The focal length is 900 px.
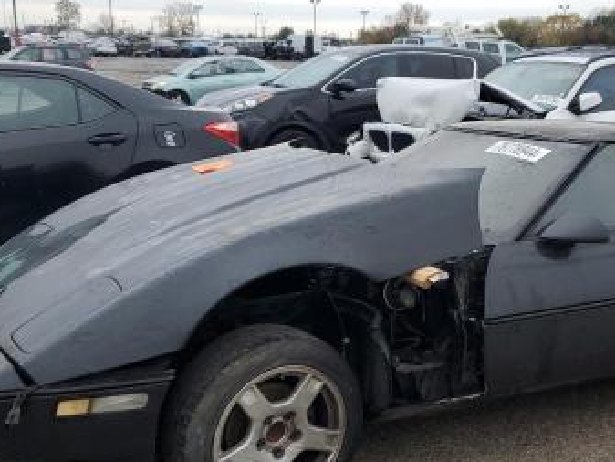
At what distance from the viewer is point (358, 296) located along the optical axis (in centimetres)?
340

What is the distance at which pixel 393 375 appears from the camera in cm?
337

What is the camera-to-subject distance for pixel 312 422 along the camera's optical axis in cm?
322

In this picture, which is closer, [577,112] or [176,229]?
[176,229]

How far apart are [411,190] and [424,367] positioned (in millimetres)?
680

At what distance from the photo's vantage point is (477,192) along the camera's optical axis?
333 cm

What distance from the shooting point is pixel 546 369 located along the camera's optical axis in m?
3.52

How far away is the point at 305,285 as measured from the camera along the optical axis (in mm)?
3402

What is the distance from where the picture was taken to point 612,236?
371cm

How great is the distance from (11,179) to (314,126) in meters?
4.48

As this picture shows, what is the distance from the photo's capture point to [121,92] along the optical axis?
6617 millimetres

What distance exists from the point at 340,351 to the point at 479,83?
3.57 m

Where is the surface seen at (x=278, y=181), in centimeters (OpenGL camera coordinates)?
(-12, 21, -388)

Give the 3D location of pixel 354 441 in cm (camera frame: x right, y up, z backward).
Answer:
(17, -76, -320)

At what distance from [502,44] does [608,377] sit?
74.3ft

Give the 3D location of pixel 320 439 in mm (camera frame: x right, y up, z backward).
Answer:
(44, -735, -3140)

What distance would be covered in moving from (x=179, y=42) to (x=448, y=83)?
68169 millimetres

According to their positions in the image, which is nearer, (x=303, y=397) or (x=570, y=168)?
(x=303, y=397)

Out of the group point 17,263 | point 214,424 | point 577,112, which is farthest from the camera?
point 577,112

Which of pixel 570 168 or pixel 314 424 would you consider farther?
pixel 570 168

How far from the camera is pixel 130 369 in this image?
2872 mm

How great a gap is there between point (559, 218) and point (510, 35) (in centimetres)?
7286

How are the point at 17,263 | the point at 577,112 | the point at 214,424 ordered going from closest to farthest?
the point at 214,424, the point at 17,263, the point at 577,112
